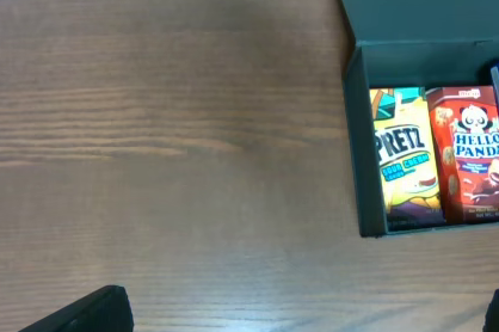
pre-approach fingertip alignment for the box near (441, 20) - right by 139mm / up by 36mm
